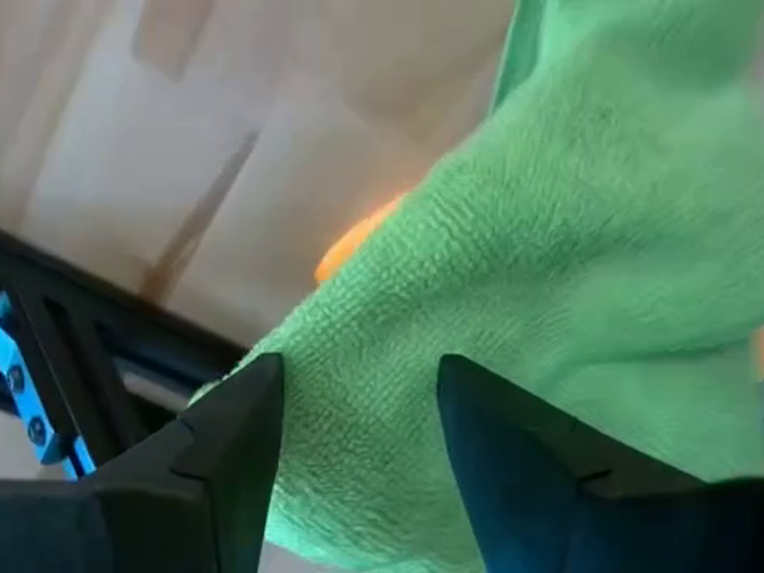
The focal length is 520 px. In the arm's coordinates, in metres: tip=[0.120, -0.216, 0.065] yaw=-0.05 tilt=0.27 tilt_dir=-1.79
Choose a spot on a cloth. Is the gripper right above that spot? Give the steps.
Cloth: at (363, 446)
Spot straight below the gripper: (368, 381)
Gap right in the picture ≈ 0.000 m
Gap up in the picture ≈ -0.011 m
Picture right, in the arm's axes = (cos(yaw), sin(yaw)) = (cos(-0.05), sin(-0.05)) = (0.999, -0.050)
Picture up, in the arm's axes = (-sin(yaw), cos(yaw)) = (0.050, 0.999)
Move = gap right × picture right + gap up × picture up = 0.000 × (0.999, -0.050) + (-0.011) × (0.050, 0.999) = (-0.001, -0.011) m
Goal = tip + move = (0.120, -0.216) + (-0.001, -0.011) = (0.119, -0.227) m
Distance to move = √((-0.001)² + (-0.011)²) = 0.011 m
Lined up (within 0.02 m)? 0.011 < 0.02, so yes
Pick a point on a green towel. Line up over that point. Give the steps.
Green towel: at (605, 239)
Spot straight below the gripper: (368, 381)
Gap right in the picture ≈ 0.054 m
Gap up in the picture ≈ 0.020 m
Picture right, in the arm's axes = (cos(yaw), sin(yaw)) = (cos(-0.05), sin(-0.05)) = (0.999, -0.050)
Picture up, in the arm's axes = (-sin(yaw), cos(yaw)) = (0.050, 0.999)
Move = gap right × picture right + gap up × picture up = 0.054 × (0.999, -0.050) + 0.020 × (0.050, 0.999) = (0.055, 0.017) m
Goal = tip + move = (0.120, -0.216) + (0.055, 0.017) = (0.175, -0.199) m
Distance to move = √(0.055² + 0.017²) = 0.058 m
Lined up already (within 0.02 m)? 0.058 ≥ 0.02, so no
